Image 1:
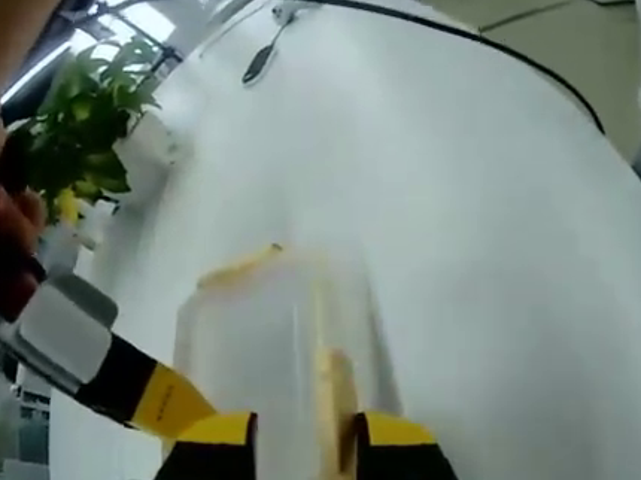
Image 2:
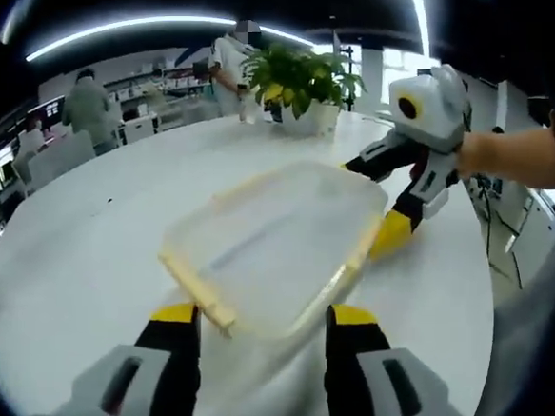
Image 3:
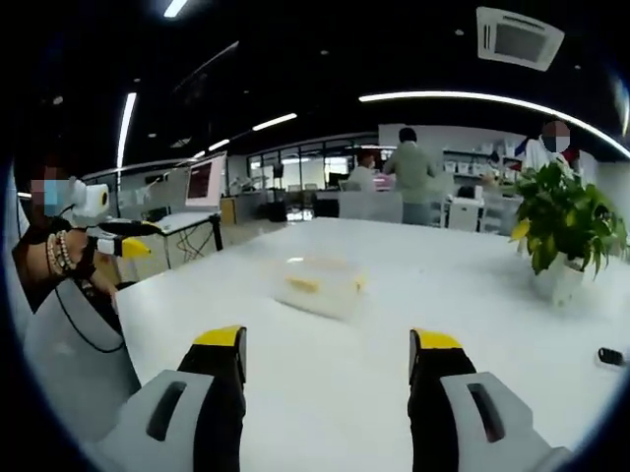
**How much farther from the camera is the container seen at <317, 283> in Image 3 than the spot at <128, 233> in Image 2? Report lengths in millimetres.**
144 mm

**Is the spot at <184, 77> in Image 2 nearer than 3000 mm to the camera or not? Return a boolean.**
false

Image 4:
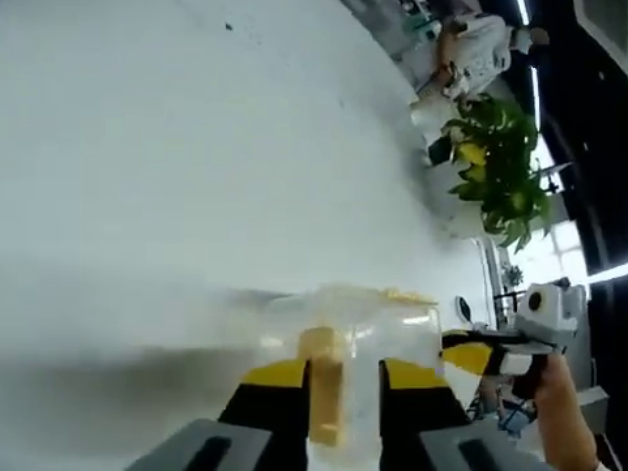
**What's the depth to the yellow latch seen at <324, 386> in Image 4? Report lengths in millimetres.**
112 mm

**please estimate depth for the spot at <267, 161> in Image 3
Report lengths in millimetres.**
5954 mm

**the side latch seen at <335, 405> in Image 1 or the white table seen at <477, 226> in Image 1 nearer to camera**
the side latch

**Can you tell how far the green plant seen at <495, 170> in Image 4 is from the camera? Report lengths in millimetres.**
468 mm

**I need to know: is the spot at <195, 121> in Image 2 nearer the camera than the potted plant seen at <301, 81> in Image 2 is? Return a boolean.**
false

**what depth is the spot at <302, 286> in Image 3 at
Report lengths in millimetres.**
370 mm

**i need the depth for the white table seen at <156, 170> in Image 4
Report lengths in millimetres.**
151 mm

